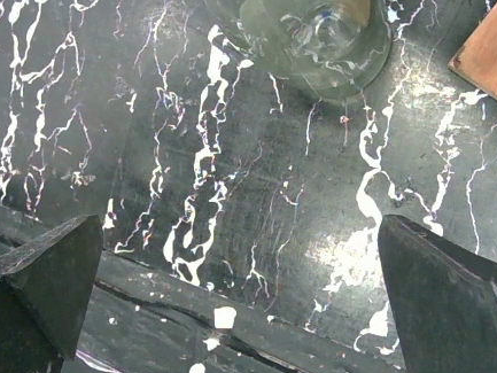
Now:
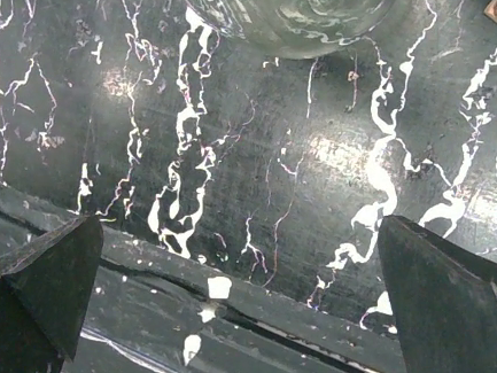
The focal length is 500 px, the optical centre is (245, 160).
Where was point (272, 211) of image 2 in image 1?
[275, 239]
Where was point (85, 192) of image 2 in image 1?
[109, 225]
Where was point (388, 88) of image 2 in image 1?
[373, 129]
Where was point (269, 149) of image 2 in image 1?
[273, 183]
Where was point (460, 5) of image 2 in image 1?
[428, 61]
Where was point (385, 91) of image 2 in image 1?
[370, 131]
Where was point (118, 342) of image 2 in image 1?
out of view
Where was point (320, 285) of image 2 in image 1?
[317, 308]
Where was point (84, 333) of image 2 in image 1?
[93, 363]
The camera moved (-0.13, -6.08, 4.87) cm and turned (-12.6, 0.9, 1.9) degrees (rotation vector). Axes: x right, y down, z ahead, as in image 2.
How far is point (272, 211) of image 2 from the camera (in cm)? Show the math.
Match in image 1: (275, 239)
Lens distortion: small
With the camera's turn undone = (275, 239) rotated by (12.6, -0.9, -1.9) degrees = (268, 127)
Shift in y = 127 - 211 = -84 px
Pixels from centre = 127 - 160 = -33 px
Depth = (focal length * move down - pixels from centre * move ahead) / shift = (500 * (-6.08) - (-33) * 4.87) / (-84) = (-3040 - (-160.71)) / (-84) = -2879.29 / (-84) = 34.3 cm
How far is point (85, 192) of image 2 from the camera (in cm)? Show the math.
Match in image 1: (109, 225)
Lens distortion: small
With the camera's turn undone = (109, 225) rotated by (12.6, -0.9, -1.9) degrees = (102, 119)
Shift in y = 119 - 192 = -73 px
Pixels from centre = 119 - 160 = -41 px
Depth = (focal length * move down - pixels from centre * move ahead) / shift = (500 * (-6.08) - (-41) * 4.87) / (-73) = (-3040 - (-199.67)) / (-73) = -2840.33 / (-73) = 38.9 cm
